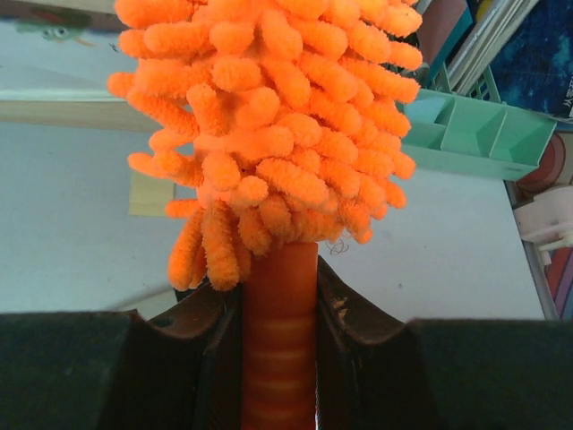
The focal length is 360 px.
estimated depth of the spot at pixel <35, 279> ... 37 centimeters
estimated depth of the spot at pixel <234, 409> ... 9 centimeters
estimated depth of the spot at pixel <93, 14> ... 36 centimeters
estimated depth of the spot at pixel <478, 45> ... 47 centimeters
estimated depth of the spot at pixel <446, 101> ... 49 centimeters
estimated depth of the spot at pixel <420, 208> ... 51 centimeters
